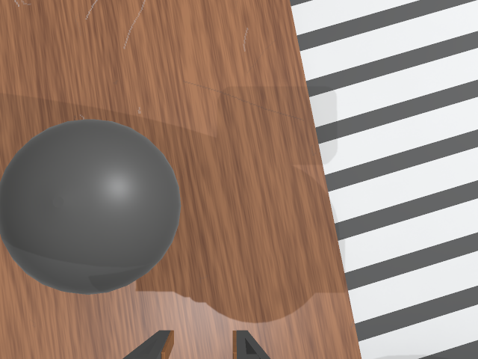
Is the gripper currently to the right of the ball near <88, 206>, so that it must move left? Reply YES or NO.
YES.
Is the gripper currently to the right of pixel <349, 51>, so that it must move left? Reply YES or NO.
NO.
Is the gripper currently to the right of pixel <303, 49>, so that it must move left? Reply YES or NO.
NO.
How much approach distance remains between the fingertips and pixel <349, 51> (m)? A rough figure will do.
Approximately 0.05 meters.
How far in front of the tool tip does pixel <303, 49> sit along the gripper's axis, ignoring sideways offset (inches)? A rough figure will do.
Still 2 inches.
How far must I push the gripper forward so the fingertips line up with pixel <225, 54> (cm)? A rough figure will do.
Pixel <225, 54> is 5 centimeters ahead.
